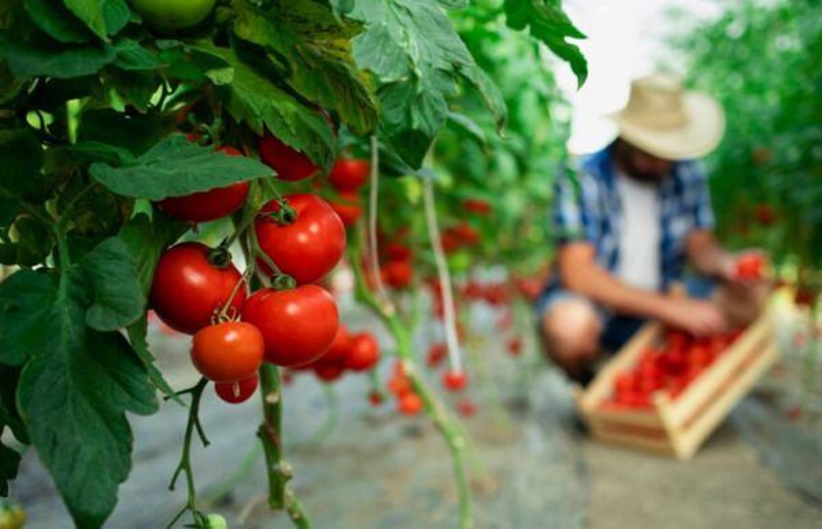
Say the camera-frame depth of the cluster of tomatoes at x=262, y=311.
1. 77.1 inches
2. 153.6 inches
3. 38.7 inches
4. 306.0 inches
3
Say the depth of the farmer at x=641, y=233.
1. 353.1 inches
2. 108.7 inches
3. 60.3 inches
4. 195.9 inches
2
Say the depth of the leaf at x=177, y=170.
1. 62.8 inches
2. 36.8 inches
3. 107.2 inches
2
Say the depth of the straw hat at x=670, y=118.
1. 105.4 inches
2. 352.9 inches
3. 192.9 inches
1
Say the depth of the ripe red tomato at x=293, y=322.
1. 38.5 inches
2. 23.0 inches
1
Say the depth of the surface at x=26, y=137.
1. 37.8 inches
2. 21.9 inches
1
